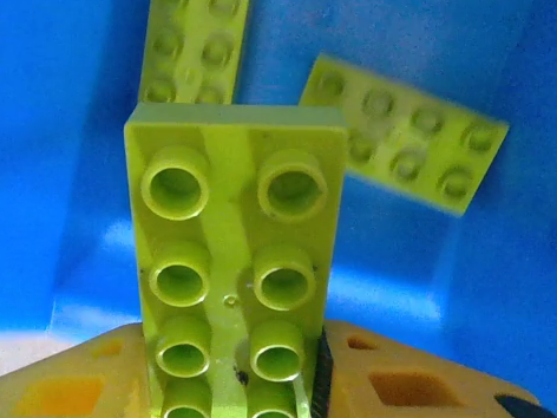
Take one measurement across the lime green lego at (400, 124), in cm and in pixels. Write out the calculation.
True size ≈ 3.1 cm
Opposite edges: (378, 182), (414, 88)
Size in the image = √((414 − 378)² + (182 − 88)²) = 101 px
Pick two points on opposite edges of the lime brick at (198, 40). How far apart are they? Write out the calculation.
True size ≈ 3.2 cm
Opposite edges: (147, 33), (241, 47)
Size in the image = √((241 − 147)² + (47 − 33)²) = 95 px
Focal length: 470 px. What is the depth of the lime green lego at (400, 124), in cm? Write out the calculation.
Distance = focal length × true size / size in the image = 470 × 3.1 / 101 = 14.4 cm
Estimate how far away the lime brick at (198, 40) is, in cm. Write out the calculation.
Distance = focal length × true size / size in the image = 470 × 3.2 / 95 = 15.8 cm
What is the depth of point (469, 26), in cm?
15.5
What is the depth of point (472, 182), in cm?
14.8
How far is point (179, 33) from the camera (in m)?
0.152
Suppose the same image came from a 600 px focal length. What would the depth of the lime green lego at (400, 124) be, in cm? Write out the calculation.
Distance = focal length × true size / size in the image = 600 × 3.1 / 101 = 18.4 cm
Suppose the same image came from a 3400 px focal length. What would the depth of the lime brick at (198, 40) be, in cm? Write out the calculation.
Distance = focal length × true size / size in the image = 3400 × 3.2 / 95 = 114.5 cm
